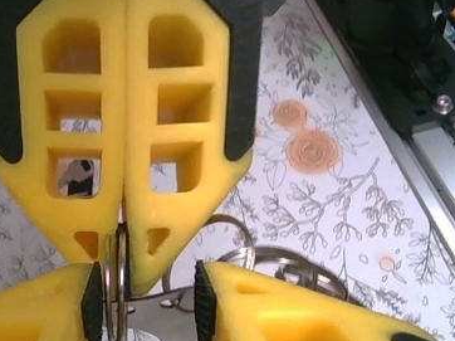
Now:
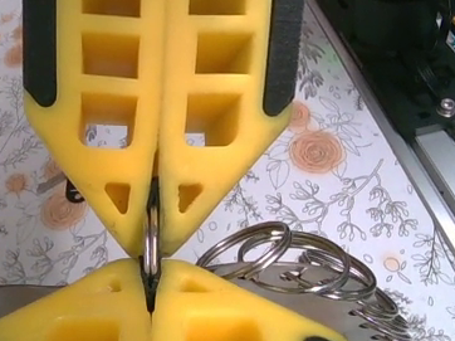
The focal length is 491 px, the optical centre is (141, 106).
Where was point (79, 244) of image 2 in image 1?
hidden
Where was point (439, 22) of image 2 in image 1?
[436, 15]
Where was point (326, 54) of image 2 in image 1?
[323, 51]
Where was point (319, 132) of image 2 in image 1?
[316, 131]
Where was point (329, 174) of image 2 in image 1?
[326, 174]
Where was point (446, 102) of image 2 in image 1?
[442, 99]
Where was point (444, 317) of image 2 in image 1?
[438, 316]
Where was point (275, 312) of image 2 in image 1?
on the gripper
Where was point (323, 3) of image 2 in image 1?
out of view
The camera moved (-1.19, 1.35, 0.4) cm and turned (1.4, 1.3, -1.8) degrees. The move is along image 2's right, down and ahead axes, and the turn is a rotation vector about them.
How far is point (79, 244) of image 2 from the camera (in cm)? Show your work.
Match in image 1: hidden, so can't triangulate
Depth ~ 36.9 cm
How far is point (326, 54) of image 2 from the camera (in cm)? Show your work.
Match in image 1: (323, 51)
Lens distortion: small
Corrected for the turn = (323, 51) rotated by (-1.4, -1.3, 1.8) degrees = (311, 69)
Shift in x = 311 - 326 = -15 px
Pixels from centre = 311 - 141 = 170 px
Depth = (focal length * move right - pixels from centre * move ahead) / shift = (491 * (-1.19) - 170 * 0.4) / (-15) = (-584.29 - 68) / (-15) = -652.29 / (-15) = 43.5 cm
